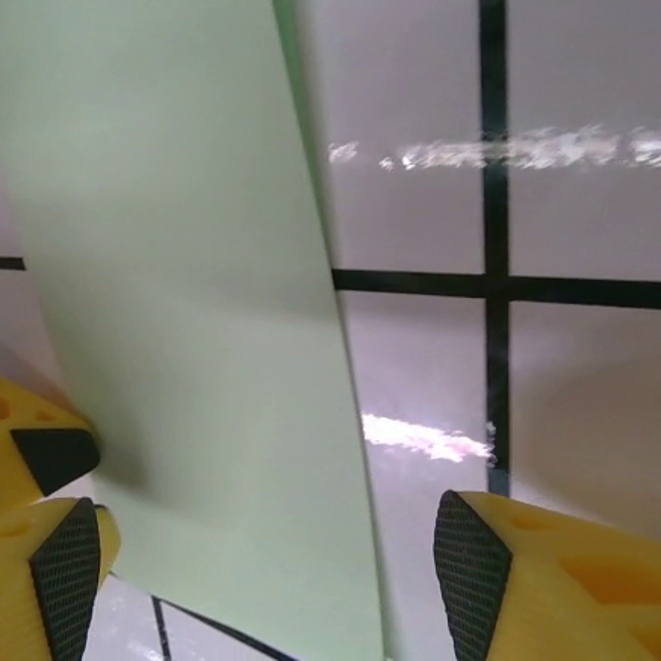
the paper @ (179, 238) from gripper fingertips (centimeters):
6.5
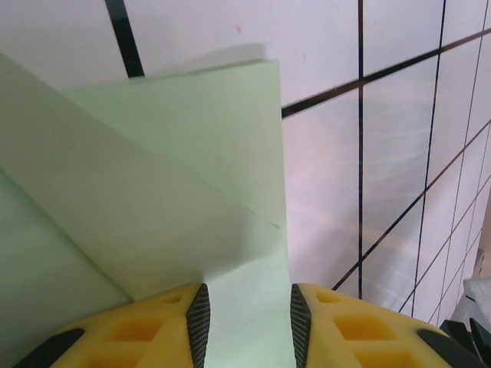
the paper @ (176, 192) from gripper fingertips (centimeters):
4.0
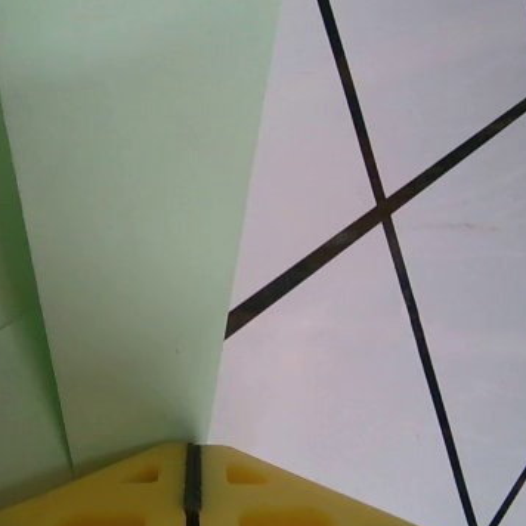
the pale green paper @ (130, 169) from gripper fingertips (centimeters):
5.0
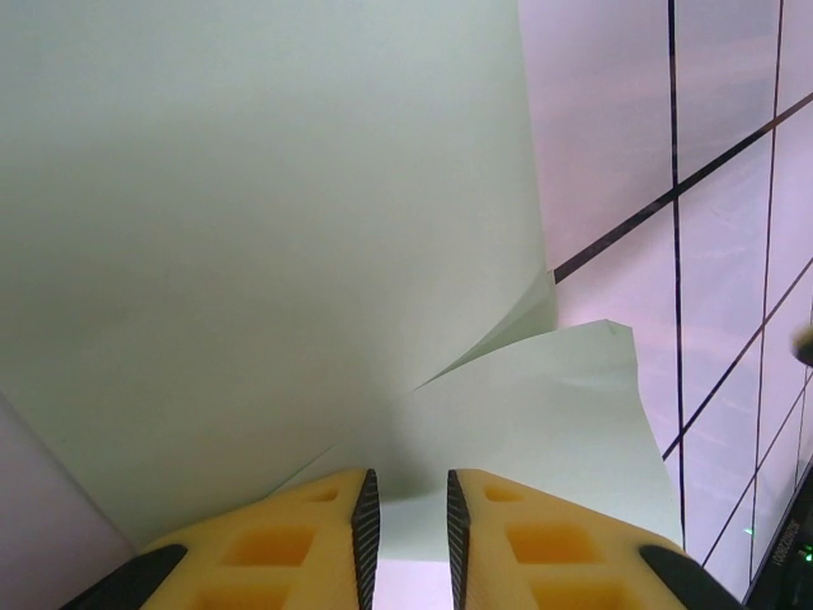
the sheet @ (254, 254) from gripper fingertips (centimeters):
5.2
